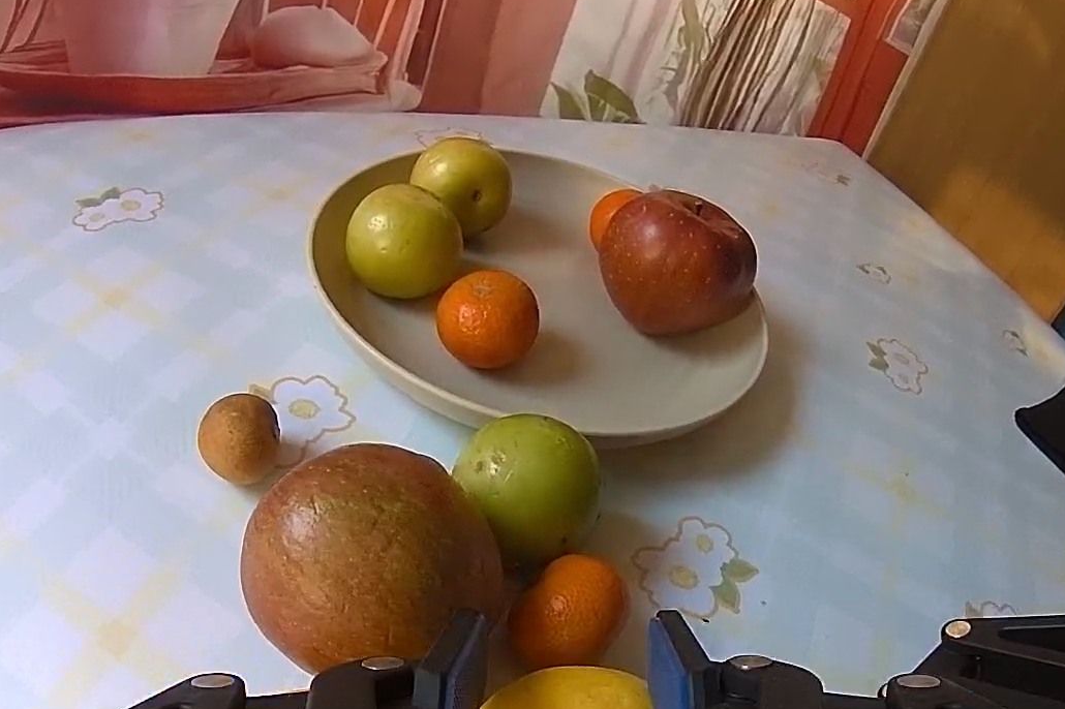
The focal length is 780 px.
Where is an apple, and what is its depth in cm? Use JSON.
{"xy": [677, 261], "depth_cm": 29.1}
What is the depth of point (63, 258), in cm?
27.7
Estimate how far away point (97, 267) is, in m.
0.28
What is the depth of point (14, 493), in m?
0.20
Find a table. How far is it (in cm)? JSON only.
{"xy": [10, 368], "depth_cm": 23.2}
